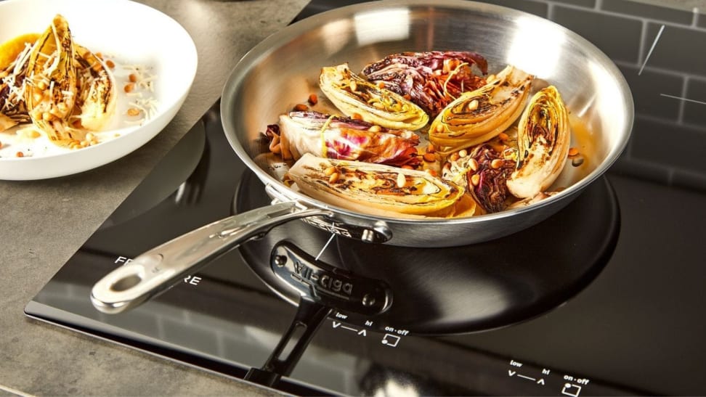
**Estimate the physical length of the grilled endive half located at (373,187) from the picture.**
~114 mm.

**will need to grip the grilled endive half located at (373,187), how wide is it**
~33 mm.

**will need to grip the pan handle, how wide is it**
~22 mm.

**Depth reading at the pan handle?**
~668 mm.

